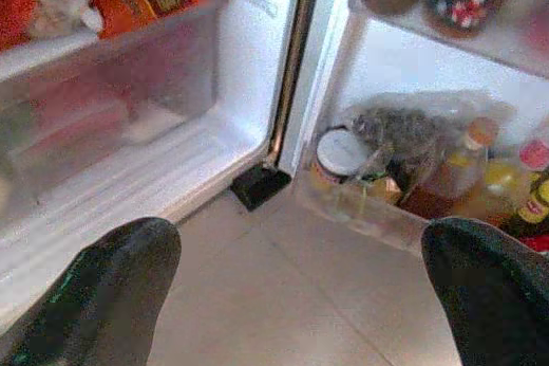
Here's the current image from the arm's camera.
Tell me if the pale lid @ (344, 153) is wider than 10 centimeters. no
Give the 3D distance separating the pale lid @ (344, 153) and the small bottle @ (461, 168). It comes to 15.9 centimeters.
